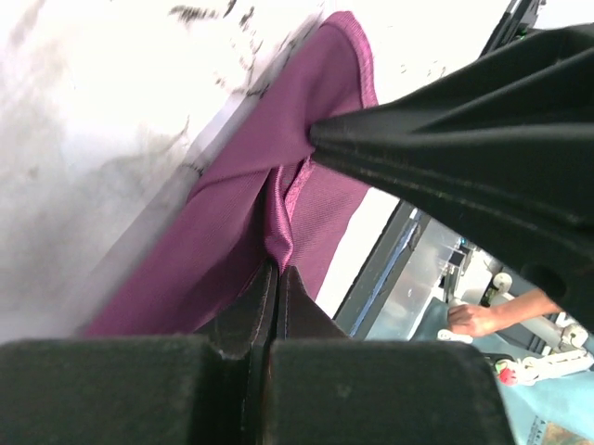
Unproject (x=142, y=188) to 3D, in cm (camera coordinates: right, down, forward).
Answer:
(-4.4, -1.1, 10.1)

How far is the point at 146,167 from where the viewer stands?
0.326 feet

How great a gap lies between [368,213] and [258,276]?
15.4 cm

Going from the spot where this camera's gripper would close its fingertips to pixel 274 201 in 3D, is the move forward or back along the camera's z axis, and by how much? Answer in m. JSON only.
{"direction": "back", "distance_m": 0.023}

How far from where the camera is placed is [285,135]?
11.4cm

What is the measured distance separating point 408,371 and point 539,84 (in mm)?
91

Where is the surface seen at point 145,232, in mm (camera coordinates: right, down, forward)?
(-46, 2, 108)

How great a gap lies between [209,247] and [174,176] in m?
0.024

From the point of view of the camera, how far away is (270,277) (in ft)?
0.405

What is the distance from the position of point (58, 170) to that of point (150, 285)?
0.041 meters

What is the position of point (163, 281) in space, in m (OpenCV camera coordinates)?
(-0.041, 0.016, 0.109)

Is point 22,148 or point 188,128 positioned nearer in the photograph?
point 22,148

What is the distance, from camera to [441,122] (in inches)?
3.85

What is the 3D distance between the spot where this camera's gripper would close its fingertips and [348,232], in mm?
105

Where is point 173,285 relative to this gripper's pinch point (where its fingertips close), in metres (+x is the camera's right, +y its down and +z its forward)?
(-0.033, -0.001, -0.038)

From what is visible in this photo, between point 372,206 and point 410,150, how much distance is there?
0.173 m

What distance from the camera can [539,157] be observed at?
2.72 inches

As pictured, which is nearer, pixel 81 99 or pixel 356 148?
pixel 81 99

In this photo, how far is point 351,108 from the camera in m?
0.138

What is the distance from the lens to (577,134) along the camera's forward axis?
63 mm

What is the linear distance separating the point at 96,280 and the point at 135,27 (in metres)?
0.066

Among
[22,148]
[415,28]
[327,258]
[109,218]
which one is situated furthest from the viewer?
[415,28]

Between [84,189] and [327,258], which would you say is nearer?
[84,189]

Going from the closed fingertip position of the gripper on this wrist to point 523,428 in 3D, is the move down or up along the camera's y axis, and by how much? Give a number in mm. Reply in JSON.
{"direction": "down", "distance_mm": 408}

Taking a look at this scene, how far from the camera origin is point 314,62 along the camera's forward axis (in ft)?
0.385

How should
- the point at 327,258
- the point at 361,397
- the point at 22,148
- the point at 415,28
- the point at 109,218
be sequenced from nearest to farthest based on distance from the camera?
the point at 361,397
the point at 22,148
the point at 109,218
the point at 327,258
the point at 415,28

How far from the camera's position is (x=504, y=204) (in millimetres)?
80
